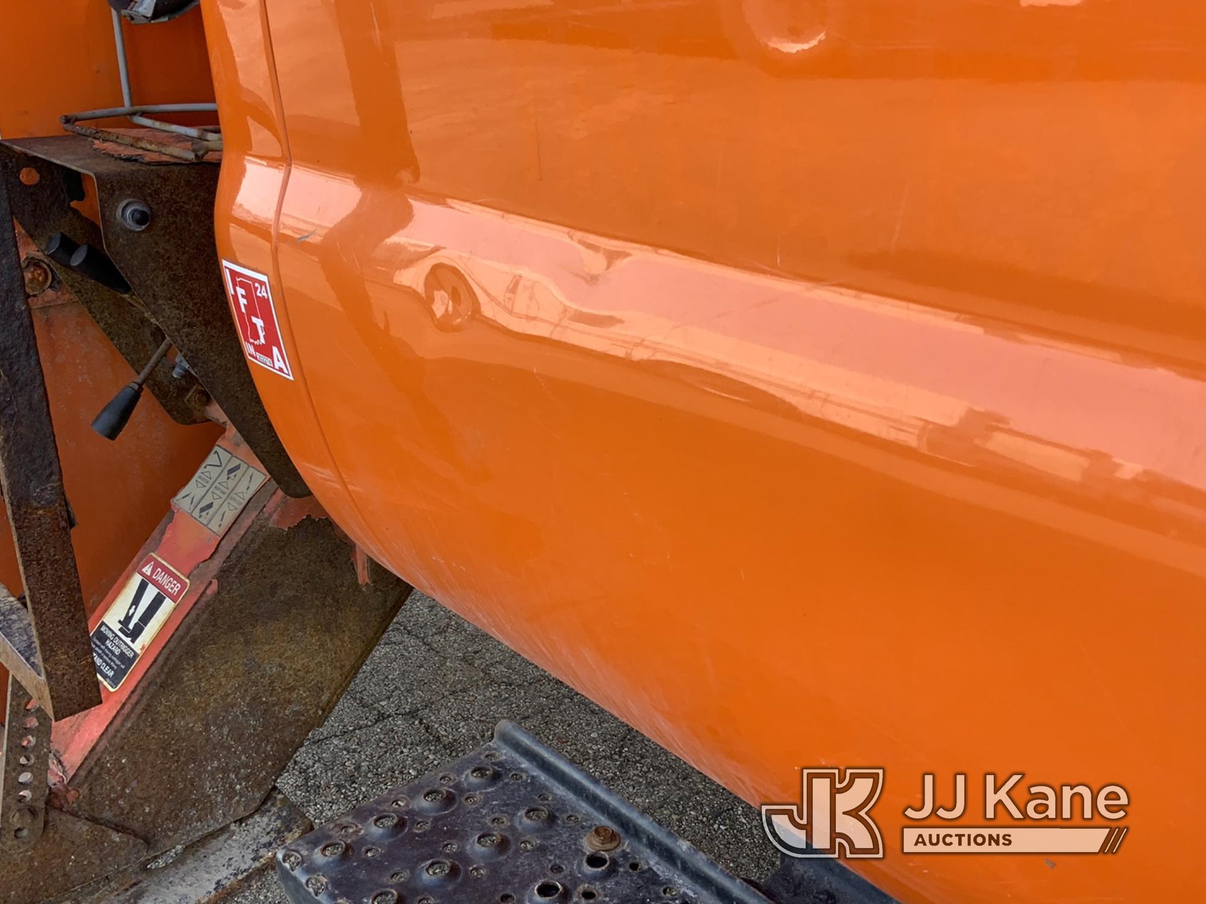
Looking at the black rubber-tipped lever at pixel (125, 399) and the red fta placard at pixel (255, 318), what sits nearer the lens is the red fta placard.
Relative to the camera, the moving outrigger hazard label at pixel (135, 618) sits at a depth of 7 feet.
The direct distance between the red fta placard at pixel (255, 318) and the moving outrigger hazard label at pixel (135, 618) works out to 2 feet.
